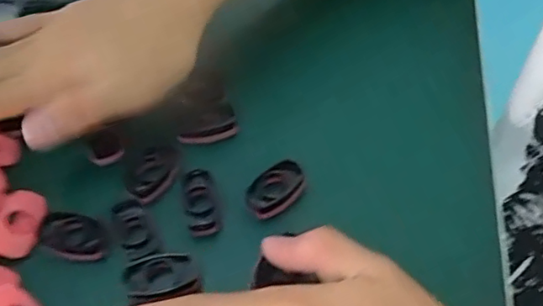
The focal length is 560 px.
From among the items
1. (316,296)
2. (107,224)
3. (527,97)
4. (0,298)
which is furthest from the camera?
(527,97)

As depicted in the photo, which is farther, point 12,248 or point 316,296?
point 12,248

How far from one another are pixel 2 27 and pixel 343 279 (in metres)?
0.24

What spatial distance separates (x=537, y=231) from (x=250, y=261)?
0.17 m

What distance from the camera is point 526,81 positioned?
11.80 inches

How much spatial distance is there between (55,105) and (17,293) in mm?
85

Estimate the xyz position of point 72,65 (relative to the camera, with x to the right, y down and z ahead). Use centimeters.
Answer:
(-9.7, -4.3, 27.7)

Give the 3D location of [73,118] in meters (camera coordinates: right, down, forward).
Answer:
(-0.093, -0.016, 0.264)

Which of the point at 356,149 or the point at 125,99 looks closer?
the point at 125,99

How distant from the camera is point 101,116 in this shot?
270 mm

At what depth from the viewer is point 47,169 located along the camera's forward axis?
0.29m

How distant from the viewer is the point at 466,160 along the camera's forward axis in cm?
32.5

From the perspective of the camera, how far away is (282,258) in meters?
0.23

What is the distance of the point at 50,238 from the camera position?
261 millimetres

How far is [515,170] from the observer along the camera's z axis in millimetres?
319

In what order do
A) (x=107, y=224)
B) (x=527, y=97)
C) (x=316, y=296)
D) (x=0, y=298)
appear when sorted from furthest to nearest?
1. (x=527, y=97)
2. (x=107, y=224)
3. (x=0, y=298)
4. (x=316, y=296)

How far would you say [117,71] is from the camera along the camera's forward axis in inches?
10.83

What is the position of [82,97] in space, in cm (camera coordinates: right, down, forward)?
(-8.9, -2.6, 26.6)

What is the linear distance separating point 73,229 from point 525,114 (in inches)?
9.37

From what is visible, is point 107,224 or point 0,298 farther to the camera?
point 107,224

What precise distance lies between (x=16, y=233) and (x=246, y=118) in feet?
0.41

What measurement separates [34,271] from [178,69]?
11.8 centimetres

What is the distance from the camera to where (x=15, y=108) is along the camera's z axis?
285mm
